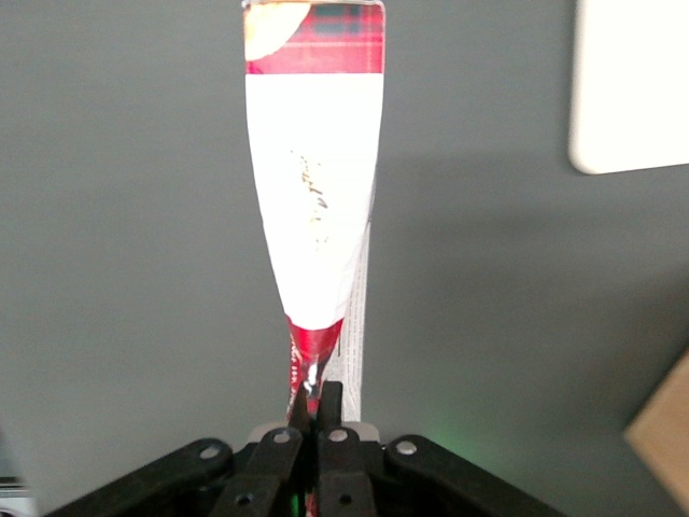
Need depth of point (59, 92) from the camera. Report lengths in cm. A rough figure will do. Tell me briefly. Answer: Point (59, 92) has a depth from the camera of 51 centimetres.
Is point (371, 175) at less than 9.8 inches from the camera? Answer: Yes
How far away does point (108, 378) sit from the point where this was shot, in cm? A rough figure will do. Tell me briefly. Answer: The distance from the camera to point (108, 378) is 67 centimetres.
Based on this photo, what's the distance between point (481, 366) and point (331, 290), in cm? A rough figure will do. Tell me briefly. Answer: Between point (481, 366) and point (331, 290), the distance is 56 centimetres.
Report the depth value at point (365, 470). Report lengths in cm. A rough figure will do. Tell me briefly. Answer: The estimated depth of point (365, 470) from the camera is 10 centimetres.
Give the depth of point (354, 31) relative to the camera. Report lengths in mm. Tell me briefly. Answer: Along the camera's viewing axis, point (354, 31) is 108 millimetres out.
